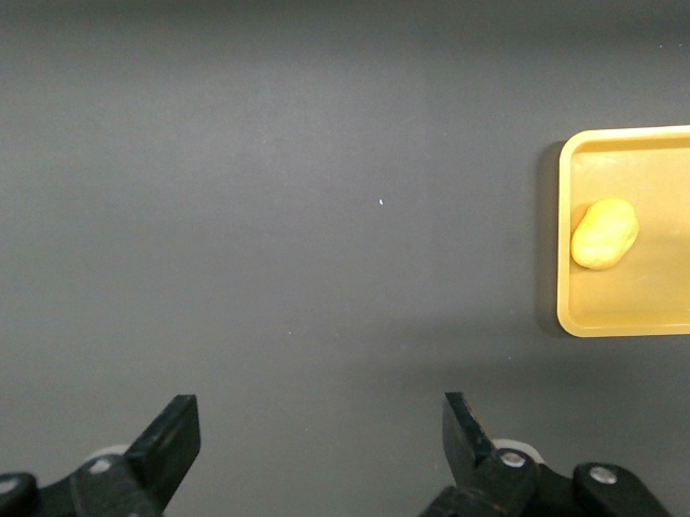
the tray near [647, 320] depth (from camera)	54.9 cm.
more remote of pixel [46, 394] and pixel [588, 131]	Pixel [46, 394].
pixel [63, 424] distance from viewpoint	61.7 cm.
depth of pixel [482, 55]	53.3 cm.
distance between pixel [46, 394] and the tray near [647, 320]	85.3 cm.
